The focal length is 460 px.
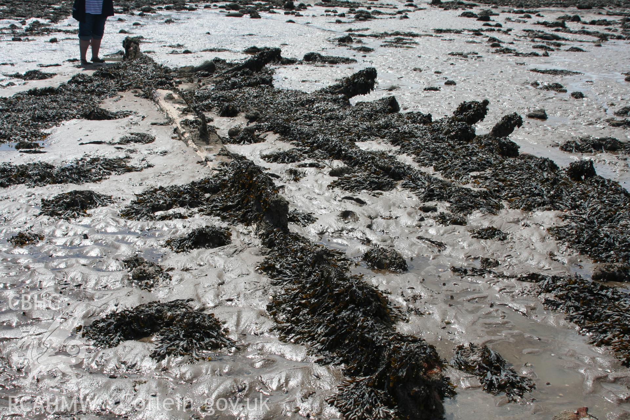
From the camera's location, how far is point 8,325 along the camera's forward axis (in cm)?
368

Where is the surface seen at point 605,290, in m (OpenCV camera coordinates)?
(2.77, 0.77, 4.35)

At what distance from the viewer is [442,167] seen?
730 cm

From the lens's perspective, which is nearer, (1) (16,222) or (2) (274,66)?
(1) (16,222)

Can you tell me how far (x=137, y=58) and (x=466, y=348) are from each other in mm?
12868

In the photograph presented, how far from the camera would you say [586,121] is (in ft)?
30.8

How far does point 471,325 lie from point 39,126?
27.6ft

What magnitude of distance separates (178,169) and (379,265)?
146 inches

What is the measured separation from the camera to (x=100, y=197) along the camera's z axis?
19.5 ft

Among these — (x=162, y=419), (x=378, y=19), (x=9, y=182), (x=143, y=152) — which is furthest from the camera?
(x=378, y=19)

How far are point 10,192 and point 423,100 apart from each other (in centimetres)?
838

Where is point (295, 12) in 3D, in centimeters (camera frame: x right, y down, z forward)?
(-107, -1066, 2458)

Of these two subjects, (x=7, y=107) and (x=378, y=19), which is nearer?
(x=7, y=107)

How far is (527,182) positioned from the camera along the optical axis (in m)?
6.57

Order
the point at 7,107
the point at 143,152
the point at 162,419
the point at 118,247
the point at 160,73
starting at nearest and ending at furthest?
1. the point at 162,419
2. the point at 118,247
3. the point at 143,152
4. the point at 7,107
5. the point at 160,73

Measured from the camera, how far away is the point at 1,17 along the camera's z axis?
20.2 meters

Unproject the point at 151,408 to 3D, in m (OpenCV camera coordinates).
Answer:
(-1.07, 1.30, 2.98)

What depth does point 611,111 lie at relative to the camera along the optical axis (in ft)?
32.8

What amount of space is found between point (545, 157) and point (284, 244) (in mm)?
5450

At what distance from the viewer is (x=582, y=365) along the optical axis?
11.6 ft

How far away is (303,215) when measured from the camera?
570 centimetres

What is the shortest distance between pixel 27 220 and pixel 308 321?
3.80 meters

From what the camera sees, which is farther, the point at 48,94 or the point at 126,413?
the point at 48,94
